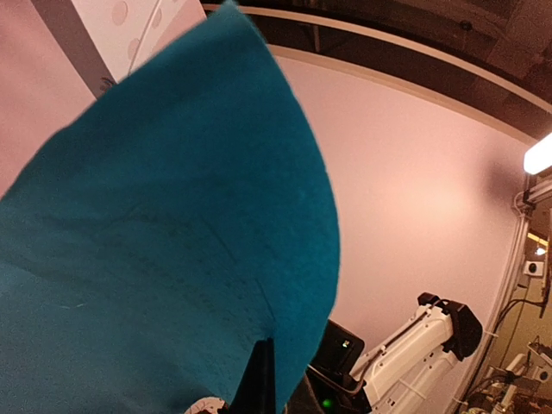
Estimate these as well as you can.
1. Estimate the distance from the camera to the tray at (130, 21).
18.8 cm
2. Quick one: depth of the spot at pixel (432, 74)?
200.4 cm
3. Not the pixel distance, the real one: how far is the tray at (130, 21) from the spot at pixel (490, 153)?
84.9 cm
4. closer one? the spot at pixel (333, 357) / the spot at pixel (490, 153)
The spot at pixel (333, 357)
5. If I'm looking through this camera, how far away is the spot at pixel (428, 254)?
63.3 cm
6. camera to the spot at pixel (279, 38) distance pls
249.7 cm
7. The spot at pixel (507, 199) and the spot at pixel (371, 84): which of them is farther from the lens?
The spot at pixel (371, 84)
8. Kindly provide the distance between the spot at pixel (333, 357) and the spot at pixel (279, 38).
279.8 cm
